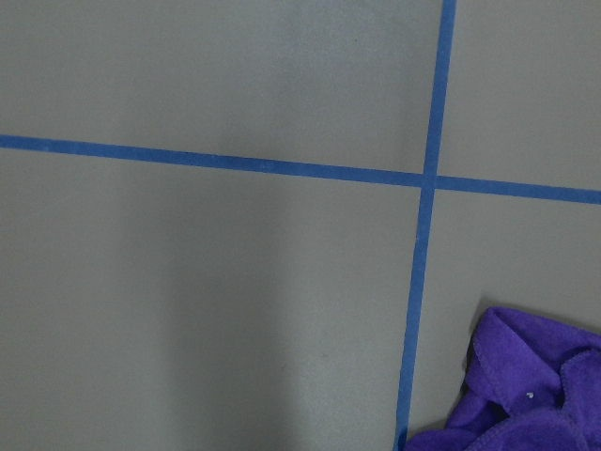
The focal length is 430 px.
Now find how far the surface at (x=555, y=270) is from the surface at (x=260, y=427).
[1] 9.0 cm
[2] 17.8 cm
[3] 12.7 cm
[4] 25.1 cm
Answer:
[4] 25.1 cm
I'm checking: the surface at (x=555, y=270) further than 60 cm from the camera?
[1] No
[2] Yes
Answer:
[1] No
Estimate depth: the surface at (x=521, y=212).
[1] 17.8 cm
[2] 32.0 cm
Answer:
[2] 32.0 cm
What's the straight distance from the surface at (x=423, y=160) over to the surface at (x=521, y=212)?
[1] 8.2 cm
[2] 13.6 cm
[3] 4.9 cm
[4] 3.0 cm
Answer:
[1] 8.2 cm
